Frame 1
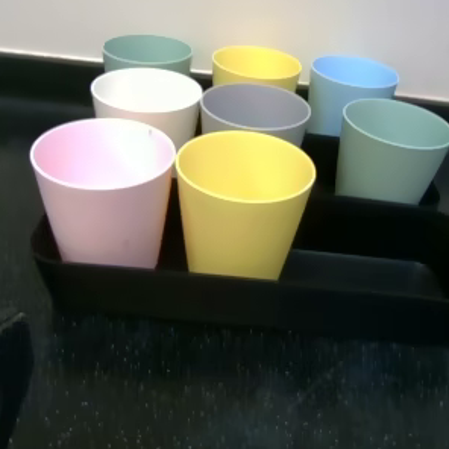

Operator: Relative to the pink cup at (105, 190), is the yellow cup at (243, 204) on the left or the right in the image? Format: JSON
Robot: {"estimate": "right"}
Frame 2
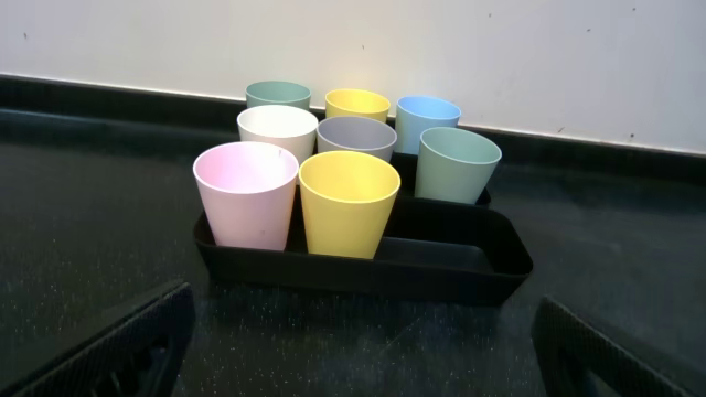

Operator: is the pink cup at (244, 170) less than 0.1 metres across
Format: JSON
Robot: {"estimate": true}
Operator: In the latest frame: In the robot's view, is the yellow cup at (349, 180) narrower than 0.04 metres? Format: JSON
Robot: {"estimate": false}
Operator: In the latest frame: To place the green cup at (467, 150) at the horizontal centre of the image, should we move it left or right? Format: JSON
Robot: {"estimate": "left"}
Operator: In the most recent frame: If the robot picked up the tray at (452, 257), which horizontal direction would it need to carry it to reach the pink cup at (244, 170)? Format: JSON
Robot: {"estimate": "left"}
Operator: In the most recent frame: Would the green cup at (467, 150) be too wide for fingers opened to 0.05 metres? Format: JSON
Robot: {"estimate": true}
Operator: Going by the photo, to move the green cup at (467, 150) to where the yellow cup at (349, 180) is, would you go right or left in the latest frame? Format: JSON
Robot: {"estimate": "left"}
